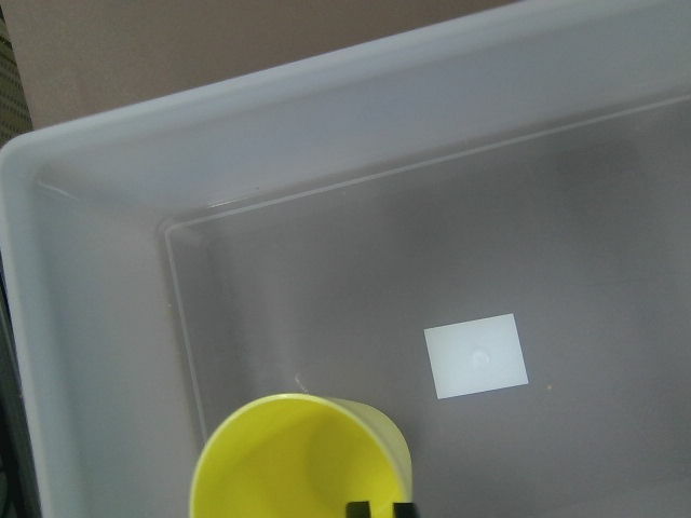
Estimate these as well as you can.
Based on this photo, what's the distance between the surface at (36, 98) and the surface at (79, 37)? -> The surface at (36, 98) and the surface at (79, 37) sit about 43 mm from each other.
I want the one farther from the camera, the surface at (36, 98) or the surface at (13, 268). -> Seen from the camera, of the surface at (36, 98) and the surface at (13, 268) the further one is the surface at (36, 98).
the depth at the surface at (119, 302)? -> As far as I can tell, the surface at (119, 302) is 226 mm from the camera.
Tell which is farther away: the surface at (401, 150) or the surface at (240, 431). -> In this photo, of the surface at (401, 150) and the surface at (240, 431), the more distant one is the surface at (401, 150).
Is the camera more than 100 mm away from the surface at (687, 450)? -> Yes.
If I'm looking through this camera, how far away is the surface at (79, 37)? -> The surface at (79, 37) sits 286 mm from the camera.
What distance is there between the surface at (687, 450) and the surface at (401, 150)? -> Going straight from the surface at (687, 450) to the surface at (401, 150) covers 198 mm.
